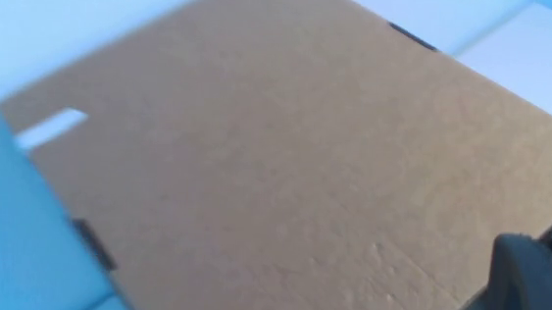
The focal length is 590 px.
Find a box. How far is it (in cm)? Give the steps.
Location: (297, 181)
Endpoints: (122, 291), (449, 57)
Size in the image = sqrt((449 - 122)^2 + (291 - 57)^2) = 402 px
Physical size ≈ 24.3 cm
Depth = focal length * physical size / size in the image = 590 * 24.3 / 402 = 35.7 cm
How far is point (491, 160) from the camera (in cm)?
33.3
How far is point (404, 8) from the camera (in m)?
0.600
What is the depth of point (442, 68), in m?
0.383
